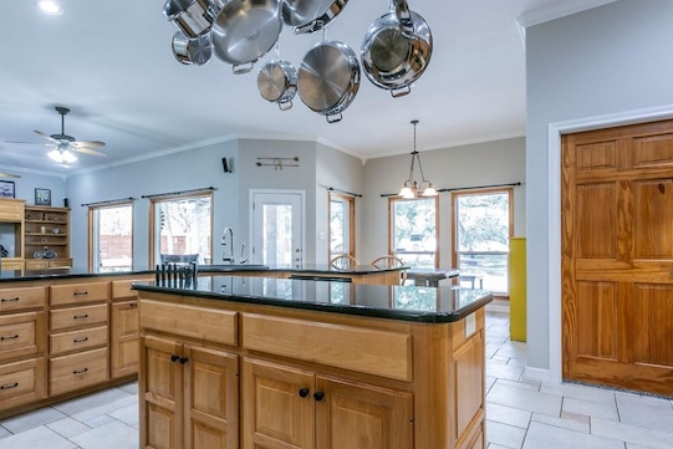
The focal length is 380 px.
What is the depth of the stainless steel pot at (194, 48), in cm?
206.2
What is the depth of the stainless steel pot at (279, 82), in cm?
227.7
